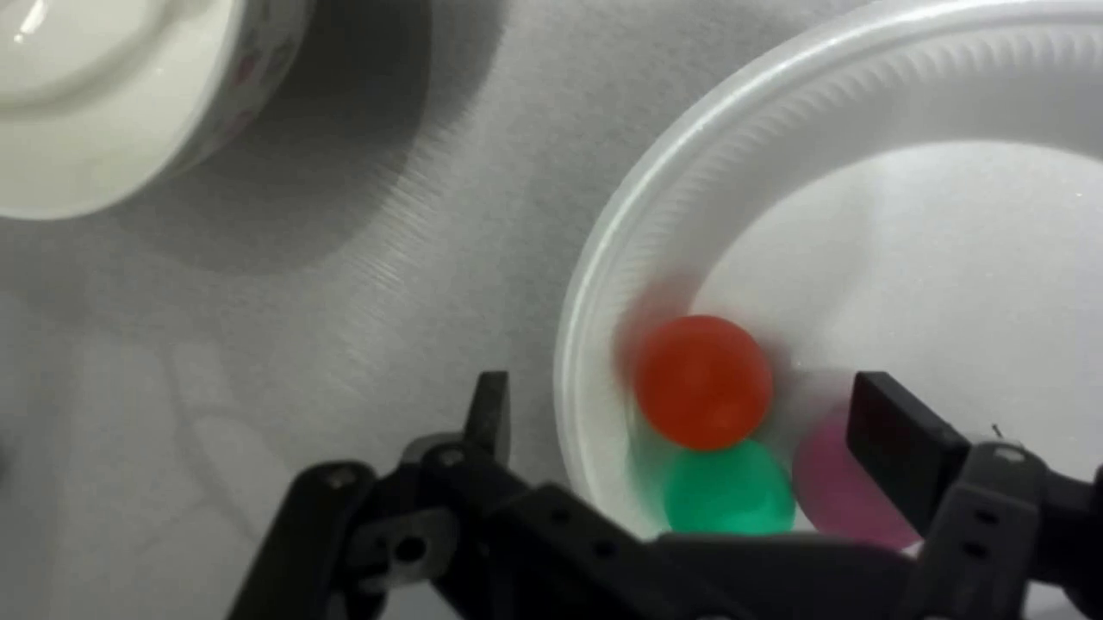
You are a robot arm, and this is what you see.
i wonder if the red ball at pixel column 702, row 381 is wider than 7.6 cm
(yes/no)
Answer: no
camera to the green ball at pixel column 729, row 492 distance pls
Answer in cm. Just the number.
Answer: 17.9
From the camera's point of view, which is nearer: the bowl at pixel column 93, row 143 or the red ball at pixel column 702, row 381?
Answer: red ball
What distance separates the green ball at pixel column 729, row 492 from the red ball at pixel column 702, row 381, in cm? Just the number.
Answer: 3.3
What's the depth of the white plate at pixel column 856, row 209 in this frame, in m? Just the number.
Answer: 0.179
